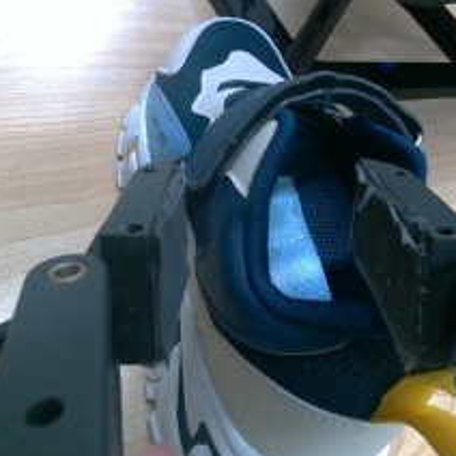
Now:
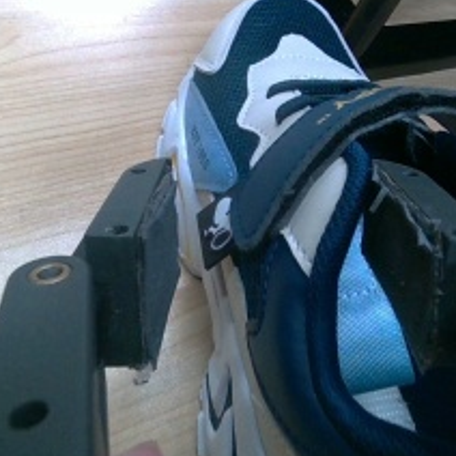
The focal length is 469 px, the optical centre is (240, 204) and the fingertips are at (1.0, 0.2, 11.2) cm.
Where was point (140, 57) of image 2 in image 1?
[107, 67]
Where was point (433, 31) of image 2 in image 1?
[360, 69]
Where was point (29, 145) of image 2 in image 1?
[2, 130]
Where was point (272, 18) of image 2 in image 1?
[223, 37]
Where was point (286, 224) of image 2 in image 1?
[230, 167]
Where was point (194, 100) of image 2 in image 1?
[155, 96]
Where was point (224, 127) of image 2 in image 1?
[181, 114]
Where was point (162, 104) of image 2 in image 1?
[124, 107]
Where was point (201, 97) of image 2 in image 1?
[161, 93]
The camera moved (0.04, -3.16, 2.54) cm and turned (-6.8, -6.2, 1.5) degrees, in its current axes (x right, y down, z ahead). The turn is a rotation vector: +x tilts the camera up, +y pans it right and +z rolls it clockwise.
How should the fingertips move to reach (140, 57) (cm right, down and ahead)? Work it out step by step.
Same point in image 1: (107, 67)
Lens distortion: small
Corrected for the turn = (107, 67) rotated by (6.8, 6.2, -1.5) degrees = (152, 11)
Disparity in y = 11 - 57 = -46 px
Pixels from centre = 11 - 204 = -193 px
Depth = (focal length · move down - pixels from centre · move ahead) / disparity = (469 · (-3.16) - (-193) · 2.54) / (-46) = (-1482.04 - (-490.22)) / (-46) = -991.82 / (-46) = 21.6 cm
Right of the camera = (x - centre x) · depth / focal length = (140 - 240) · 21.6 / 469 = -4.6 cm
Down from the camera = (y - centre y) · depth / focal length = (57 - 204) · 21.6 / 469 = -6.8 cm
From the fingertips = (right, down, depth) - fingertips = (-4.6, -6.8, 21.6) - (1.0, 0.2, 11.2) = (-5.6, -7.0, 10.4) cm
Between the fingers? no
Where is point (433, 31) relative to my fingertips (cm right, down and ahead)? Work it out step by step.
Same point in image 1: (360, 69)
Lens distortion: small
Corrected for the turn = (360, 69) rotated by (6.8, 6.2, -1.5) degrees = (418, -4)
Disparity in y = -4 - 31 = -35 px
Pixels from centre = -4 - 204 = -208 px
Depth = (focal length · move down - pixels from centre · move ahead) / disparity = (469 · (-3.16) - (-208) · 2.54) / (-35) = (-1482.04 - (-528.32)) / (-35) = -953.72 / (-35) = 27.2 cm
Right of the camera ≈ 11.3 cm
Down from the camera ≈ -10.2 cm
From the fingertips = (right, down, depth) - fingertips = (11.3, -10.2, 27.2) - (1.0, 0.2, 11.2) = (10.3, -10.4, 16.0) cm
Between the fingers? no
